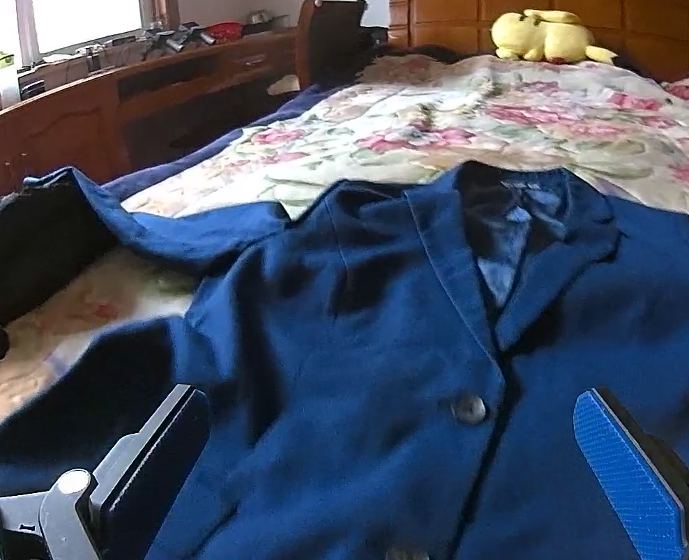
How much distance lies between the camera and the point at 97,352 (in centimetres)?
27.6

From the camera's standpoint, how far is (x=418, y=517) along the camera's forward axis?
0.591 ft

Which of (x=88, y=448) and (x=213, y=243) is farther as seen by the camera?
(x=213, y=243)

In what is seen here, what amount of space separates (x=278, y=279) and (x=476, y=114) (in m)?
0.747

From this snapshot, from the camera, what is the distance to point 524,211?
0.428 m

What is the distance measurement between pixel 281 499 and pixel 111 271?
39.8 cm

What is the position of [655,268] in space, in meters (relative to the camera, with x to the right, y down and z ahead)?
(0.262, -0.009, 0.306)

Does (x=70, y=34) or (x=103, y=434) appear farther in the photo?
(x=70, y=34)

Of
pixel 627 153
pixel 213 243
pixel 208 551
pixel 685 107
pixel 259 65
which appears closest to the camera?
pixel 208 551

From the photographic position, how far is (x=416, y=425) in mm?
239

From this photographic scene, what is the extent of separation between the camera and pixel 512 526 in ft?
0.546

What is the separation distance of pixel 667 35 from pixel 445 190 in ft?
5.102

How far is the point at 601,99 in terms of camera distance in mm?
1010

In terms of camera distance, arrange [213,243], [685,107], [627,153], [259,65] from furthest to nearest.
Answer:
[259,65] → [685,107] → [627,153] → [213,243]

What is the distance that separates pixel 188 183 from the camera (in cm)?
72.4

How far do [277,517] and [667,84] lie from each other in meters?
1.698

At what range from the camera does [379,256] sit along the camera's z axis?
394 mm

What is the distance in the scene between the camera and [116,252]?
0.527m

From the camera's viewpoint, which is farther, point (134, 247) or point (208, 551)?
point (134, 247)

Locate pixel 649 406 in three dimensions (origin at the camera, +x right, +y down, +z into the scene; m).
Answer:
(0.179, 0.078, 0.209)

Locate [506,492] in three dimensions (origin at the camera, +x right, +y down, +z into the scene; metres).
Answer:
(0.076, 0.104, 0.184)

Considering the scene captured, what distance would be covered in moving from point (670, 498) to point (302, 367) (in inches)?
9.95

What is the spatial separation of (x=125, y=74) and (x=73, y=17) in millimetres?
626
